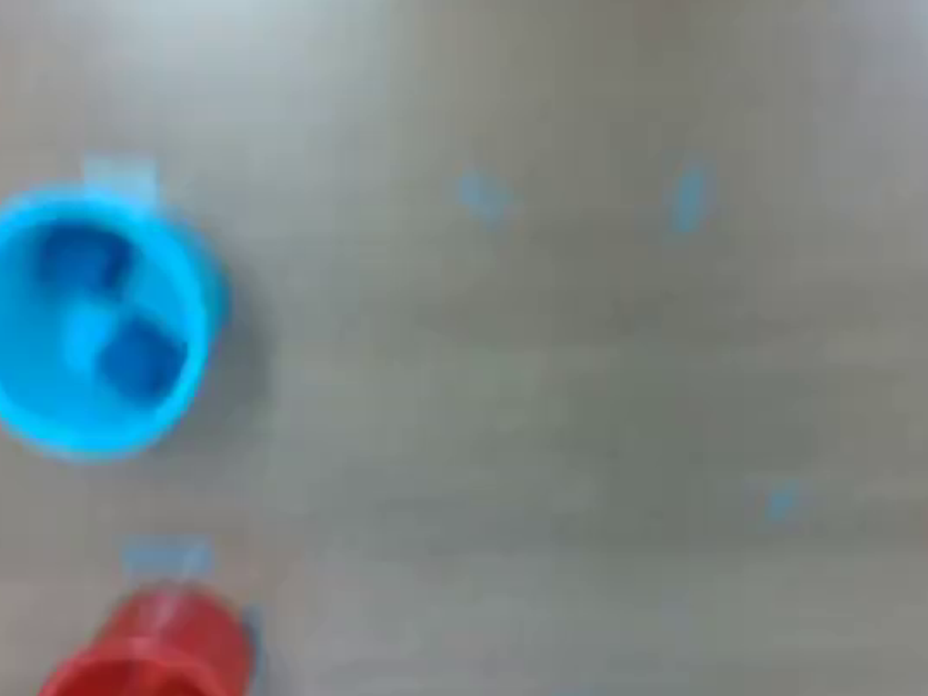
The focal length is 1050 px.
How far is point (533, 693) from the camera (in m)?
0.558
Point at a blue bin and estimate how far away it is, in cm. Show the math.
Position in the image: (91, 306)
Edge pixels: (34, 444), (126, 202)
Span in pixels = √((126 - 34)² + (444 - 202)²) = 259 px
True span ≈ 10.9 cm
Distance from the camera = focal length × true span / span in pixels = 1050 × 10.9 / 259 = 44.2 cm
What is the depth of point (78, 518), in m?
0.528
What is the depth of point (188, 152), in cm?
47.0
